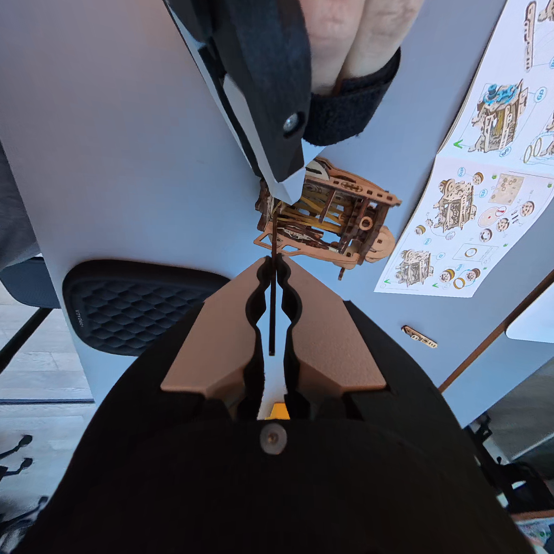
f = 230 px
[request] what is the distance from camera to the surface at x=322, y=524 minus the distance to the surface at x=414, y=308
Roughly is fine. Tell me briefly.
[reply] Something like -11 inches.
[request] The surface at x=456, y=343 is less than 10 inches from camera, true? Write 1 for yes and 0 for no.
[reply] 0
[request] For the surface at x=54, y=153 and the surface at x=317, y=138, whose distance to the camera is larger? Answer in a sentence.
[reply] That would be the surface at x=54, y=153.
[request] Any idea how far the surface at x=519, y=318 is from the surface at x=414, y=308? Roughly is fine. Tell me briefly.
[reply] Approximately 7 inches.
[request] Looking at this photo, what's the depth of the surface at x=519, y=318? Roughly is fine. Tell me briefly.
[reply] 13 inches, roughly.
